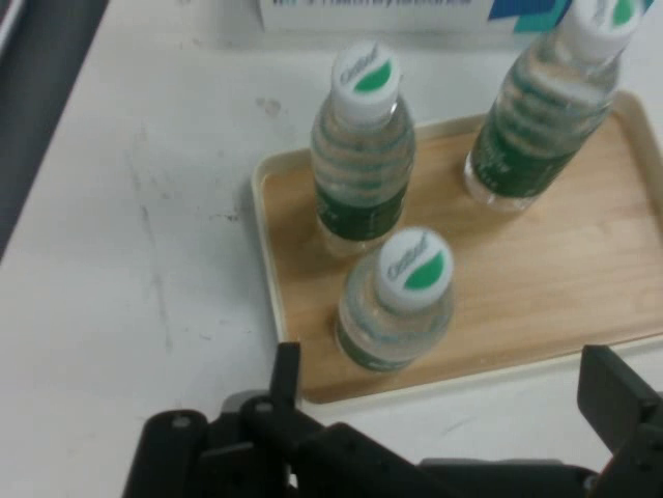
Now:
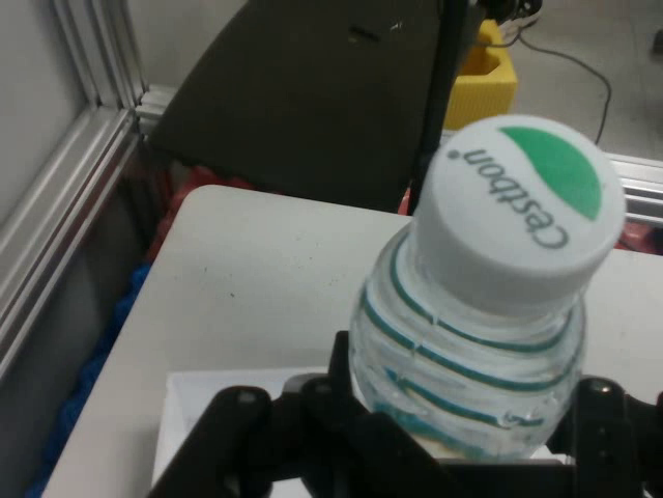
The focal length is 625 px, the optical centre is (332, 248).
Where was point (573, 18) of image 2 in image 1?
out of view
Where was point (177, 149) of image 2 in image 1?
out of view
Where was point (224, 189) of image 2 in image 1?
out of view
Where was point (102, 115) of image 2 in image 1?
out of view
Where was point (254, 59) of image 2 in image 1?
out of view
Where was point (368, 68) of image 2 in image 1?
out of view
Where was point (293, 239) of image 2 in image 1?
out of view
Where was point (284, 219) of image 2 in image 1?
out of view
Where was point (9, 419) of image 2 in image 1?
out of view
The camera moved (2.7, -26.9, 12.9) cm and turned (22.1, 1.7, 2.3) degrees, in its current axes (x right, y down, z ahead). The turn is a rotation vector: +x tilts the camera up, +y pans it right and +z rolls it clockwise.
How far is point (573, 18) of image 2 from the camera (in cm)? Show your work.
In image 1: out of view, so can't triangulate
Depth ≈ 231.5 cm
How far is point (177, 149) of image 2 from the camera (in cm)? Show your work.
In image 1: out of view, so can't triangulate
Depth ≈ 82.1 cm
